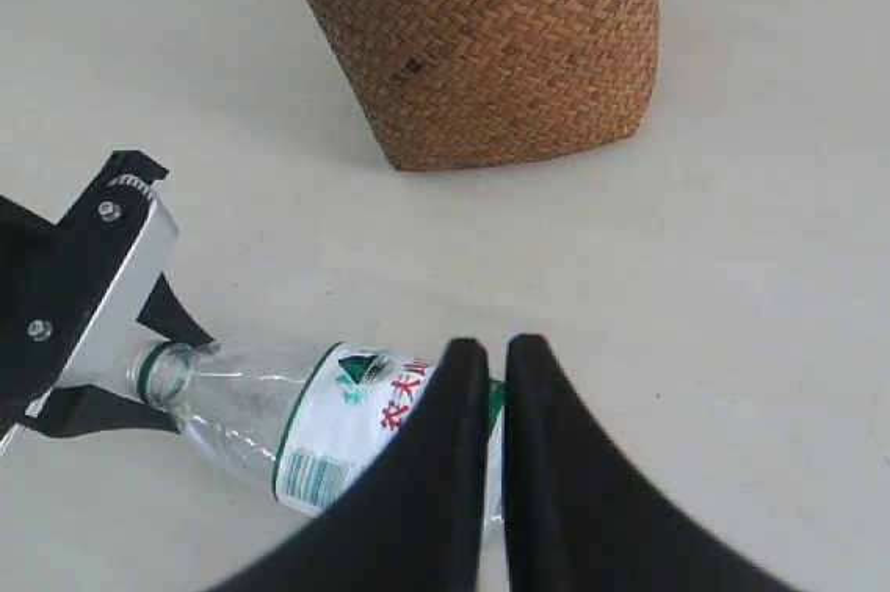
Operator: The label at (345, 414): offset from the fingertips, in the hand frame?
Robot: 2.5 in to the left, 5.4 in down, 7.1 in forward
